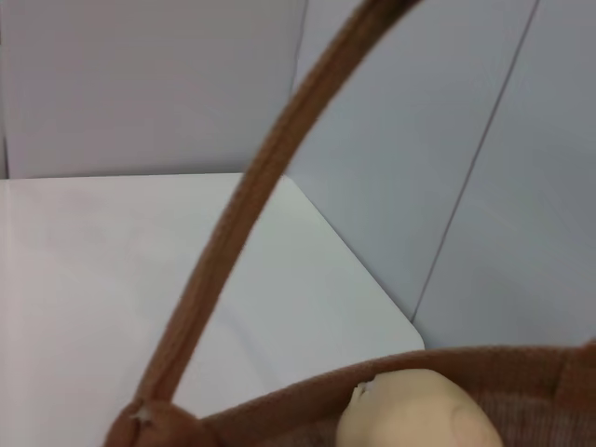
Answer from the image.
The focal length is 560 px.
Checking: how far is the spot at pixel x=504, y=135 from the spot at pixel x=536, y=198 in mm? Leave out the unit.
65
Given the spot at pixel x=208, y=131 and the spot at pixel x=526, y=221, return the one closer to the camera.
spot at pixel x=526, y=221
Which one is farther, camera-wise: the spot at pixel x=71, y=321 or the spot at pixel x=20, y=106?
spot at pixel x=20, y=106
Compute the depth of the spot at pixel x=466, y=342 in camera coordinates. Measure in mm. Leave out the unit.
565
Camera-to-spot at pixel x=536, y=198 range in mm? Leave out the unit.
473
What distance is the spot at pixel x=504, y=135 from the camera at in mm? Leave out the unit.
499
